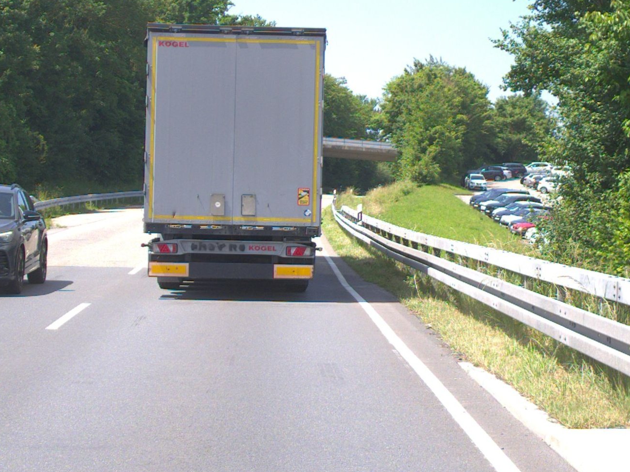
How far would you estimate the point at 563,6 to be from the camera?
31.7 meters

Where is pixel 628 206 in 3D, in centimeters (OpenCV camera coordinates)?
(520, -48, 2753)

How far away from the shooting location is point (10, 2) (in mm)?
75549

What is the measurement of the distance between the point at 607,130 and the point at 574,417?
60.5 ft

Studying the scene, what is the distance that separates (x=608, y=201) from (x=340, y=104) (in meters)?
6.67

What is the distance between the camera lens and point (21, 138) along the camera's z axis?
74269 millimetres

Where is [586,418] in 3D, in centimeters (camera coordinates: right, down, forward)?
(167, 112, 1021)

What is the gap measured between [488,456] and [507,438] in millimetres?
776

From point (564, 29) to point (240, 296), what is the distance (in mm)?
12773

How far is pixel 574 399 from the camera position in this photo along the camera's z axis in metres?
11.3

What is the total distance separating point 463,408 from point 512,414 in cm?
42

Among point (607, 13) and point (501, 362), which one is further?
point (607, 13)

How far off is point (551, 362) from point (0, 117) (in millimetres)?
62580

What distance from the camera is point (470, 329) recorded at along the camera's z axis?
17.4 meters

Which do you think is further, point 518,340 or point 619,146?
point 619,146

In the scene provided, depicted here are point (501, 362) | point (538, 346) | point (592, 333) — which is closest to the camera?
point (592, 333)

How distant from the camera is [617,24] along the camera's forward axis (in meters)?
26.5

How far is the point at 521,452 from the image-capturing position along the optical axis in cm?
986

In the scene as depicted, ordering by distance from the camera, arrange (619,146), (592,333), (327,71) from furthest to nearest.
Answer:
(619,146), (327,71), (592,333)

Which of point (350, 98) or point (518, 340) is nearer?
point (518, 340)

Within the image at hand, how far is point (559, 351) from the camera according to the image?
14.2m

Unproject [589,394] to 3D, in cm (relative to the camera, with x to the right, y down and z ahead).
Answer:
(188, 108, 1137)

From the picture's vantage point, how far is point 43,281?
25368mm
